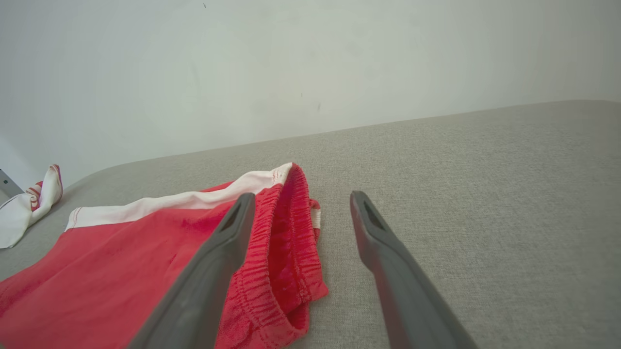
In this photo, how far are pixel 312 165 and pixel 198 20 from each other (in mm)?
441

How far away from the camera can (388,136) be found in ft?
1.087

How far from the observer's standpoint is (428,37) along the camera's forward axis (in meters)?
0.439

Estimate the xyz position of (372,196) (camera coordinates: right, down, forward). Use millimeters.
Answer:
(60, 3, 232)

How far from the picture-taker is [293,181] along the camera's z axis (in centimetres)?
18.3

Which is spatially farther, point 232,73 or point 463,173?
point 232,73

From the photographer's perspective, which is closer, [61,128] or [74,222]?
[74,222]

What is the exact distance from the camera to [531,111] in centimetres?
32.3

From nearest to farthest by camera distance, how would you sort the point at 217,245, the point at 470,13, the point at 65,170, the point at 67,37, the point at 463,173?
1. the point at 217,245
2. the point at 463,173
3. the point at 470,13
4. the point at 67,37
5. the point at 65,170

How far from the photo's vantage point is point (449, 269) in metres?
0.160

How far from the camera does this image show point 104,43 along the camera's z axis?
1.765ft

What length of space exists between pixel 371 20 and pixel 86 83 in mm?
728

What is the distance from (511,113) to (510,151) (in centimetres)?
13.0

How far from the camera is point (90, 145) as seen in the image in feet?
2.355

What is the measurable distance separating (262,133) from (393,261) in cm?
58.1

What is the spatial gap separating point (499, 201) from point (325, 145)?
0.731 ft

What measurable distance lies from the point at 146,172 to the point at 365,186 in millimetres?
390

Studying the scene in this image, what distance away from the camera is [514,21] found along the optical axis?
0.402m

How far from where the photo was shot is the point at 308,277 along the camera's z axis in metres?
0.161

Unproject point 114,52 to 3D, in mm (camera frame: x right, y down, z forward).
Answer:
(-472, -338, 547)

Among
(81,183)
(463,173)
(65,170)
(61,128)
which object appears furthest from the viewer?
(65,170)

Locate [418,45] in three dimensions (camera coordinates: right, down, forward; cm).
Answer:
(20.7, -28.4, 45.0)

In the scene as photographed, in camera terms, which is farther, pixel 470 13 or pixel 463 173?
pixel 470 13
